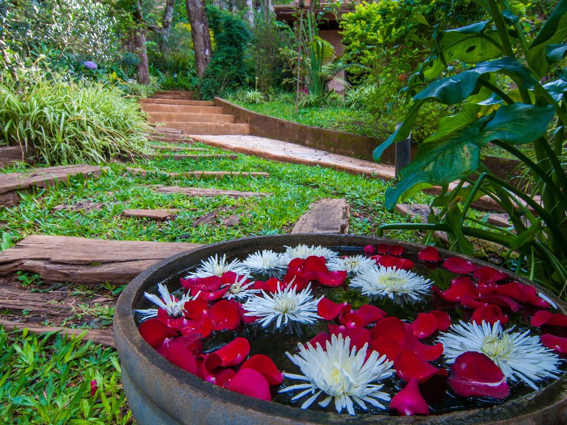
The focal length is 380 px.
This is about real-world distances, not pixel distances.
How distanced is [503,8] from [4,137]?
397 cm

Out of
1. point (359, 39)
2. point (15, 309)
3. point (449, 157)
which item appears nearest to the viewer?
point (449, 157)

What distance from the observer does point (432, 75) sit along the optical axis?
1.53 meters

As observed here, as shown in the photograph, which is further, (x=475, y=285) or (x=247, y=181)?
(x=247, y=181)

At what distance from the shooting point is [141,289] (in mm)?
808

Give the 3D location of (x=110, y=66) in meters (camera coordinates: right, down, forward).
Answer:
(-3.30, -2.80, 7.32)

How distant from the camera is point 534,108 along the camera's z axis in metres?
0.75

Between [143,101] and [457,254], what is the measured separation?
872 centimetres

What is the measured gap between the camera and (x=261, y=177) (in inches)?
139

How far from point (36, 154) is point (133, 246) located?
2232 millimetres

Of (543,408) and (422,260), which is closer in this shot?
(543,408)

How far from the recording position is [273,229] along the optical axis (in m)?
2.20

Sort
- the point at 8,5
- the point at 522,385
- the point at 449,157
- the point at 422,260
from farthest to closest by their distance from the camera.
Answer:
the point at 8,5, the point at 422,260, the point at 449,157, the point at 522,385

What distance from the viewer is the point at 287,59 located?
395 inches

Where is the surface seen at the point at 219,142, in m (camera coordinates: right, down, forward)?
(-0.95, -1.05, 5.69)

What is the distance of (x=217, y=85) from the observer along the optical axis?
10.2 metres

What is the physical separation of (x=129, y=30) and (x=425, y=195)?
10.6m

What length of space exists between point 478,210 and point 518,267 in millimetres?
2390

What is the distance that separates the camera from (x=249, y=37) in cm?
1064

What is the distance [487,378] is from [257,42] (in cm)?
1080

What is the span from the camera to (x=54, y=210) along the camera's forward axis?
264 centimetres

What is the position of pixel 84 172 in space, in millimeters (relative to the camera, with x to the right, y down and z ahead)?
(-1657, -337, 3195)
